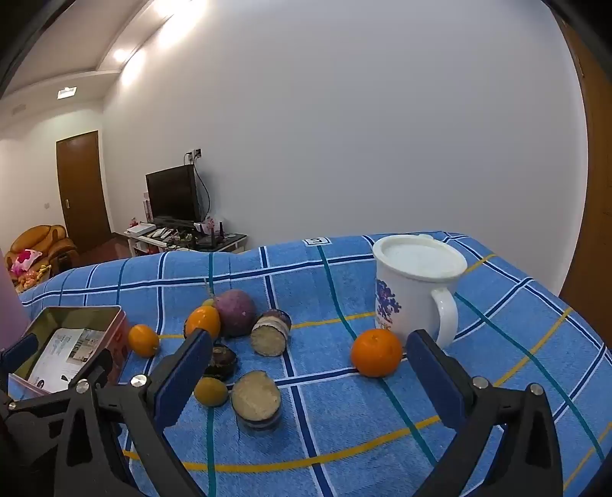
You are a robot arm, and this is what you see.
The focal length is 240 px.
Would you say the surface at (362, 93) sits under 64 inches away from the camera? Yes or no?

Yes.

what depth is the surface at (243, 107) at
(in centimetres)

~121.3 centimetres.

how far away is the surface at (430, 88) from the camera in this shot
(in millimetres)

~745 millimetres.

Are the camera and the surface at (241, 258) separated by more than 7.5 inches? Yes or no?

Yes.

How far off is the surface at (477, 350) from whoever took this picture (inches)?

~7.6 inches.

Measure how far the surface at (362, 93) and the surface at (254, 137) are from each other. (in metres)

~0.701 metres.

